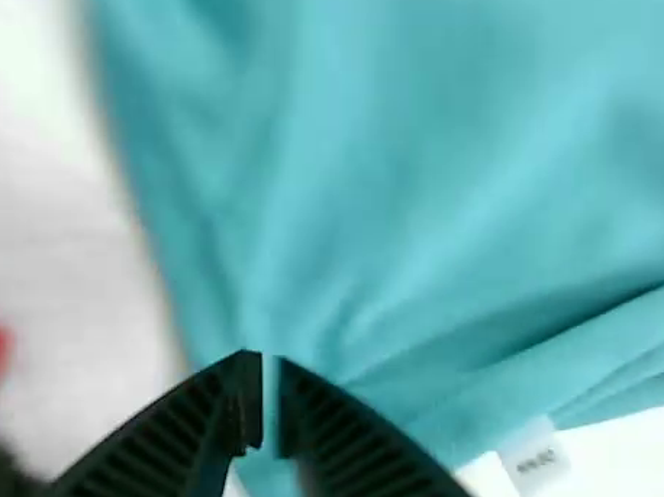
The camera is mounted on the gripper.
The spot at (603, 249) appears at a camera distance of 5.9 in.
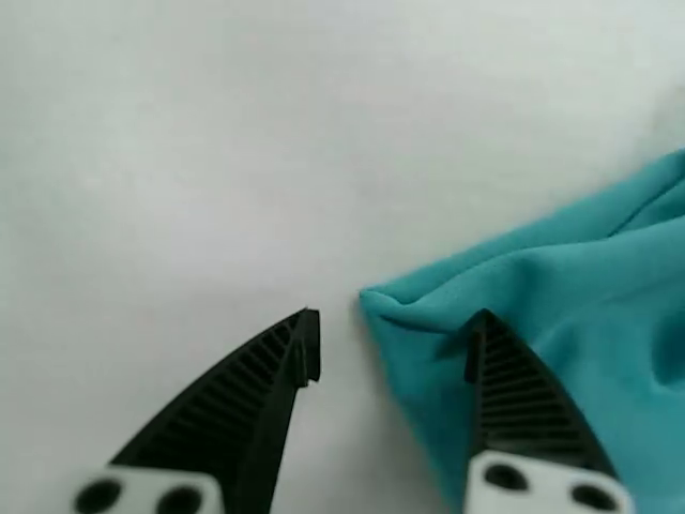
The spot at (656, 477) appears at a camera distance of 5.3 in.
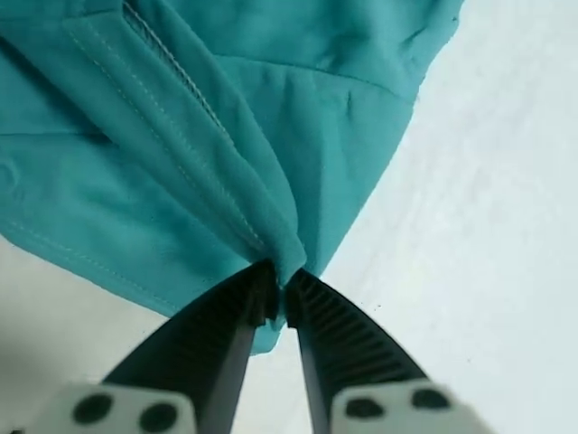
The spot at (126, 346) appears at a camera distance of 7.1 in.
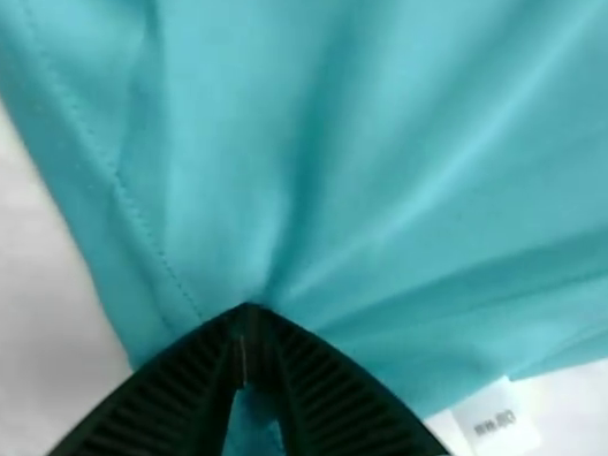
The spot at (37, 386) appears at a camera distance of 5.0 in.
